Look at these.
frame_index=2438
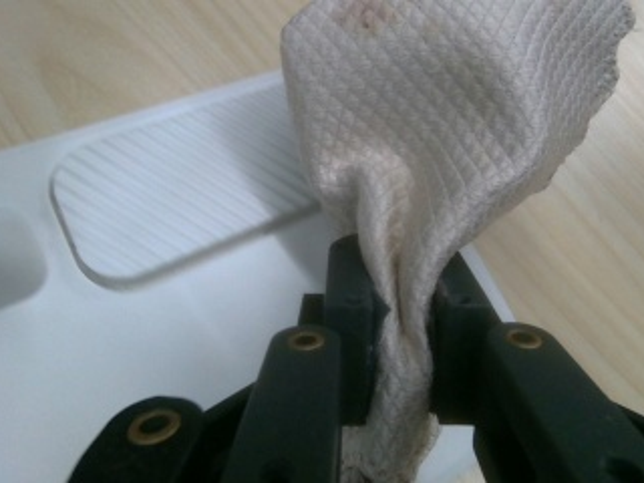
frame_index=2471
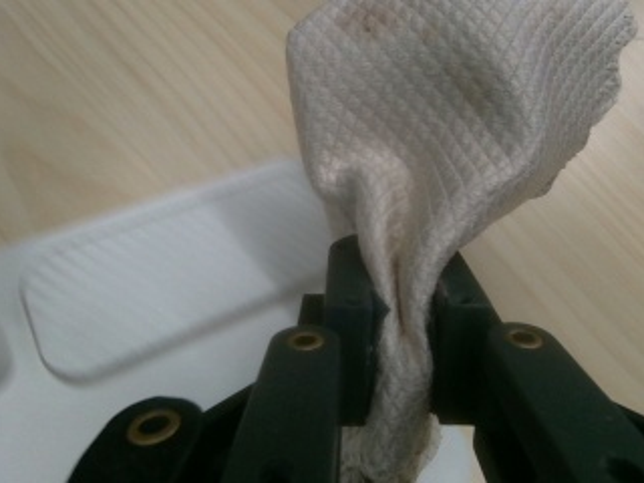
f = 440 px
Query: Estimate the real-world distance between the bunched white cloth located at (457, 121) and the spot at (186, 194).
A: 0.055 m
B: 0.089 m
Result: B
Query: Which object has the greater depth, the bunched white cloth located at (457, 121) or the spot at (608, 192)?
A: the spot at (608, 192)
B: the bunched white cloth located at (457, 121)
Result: A
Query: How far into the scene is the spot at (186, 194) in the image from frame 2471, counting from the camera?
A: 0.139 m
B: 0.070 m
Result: A
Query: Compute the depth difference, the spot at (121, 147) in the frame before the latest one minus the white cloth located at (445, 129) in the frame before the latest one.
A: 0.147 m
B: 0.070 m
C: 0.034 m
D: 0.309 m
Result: C
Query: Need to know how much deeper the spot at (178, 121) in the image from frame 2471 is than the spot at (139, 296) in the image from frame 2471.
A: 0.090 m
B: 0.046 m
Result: B
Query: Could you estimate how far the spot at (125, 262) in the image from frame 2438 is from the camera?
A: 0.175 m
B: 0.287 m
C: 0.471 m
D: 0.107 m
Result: D
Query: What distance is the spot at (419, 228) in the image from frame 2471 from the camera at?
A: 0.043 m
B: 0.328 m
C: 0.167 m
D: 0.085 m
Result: D
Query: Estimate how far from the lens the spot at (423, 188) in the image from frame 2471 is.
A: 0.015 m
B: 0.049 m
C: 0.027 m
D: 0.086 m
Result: D
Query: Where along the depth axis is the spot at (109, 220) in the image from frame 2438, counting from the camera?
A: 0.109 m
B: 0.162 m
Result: A
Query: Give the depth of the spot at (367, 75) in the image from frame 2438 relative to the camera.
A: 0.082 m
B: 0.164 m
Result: A
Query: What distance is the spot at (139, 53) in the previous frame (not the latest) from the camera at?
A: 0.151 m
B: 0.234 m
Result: A
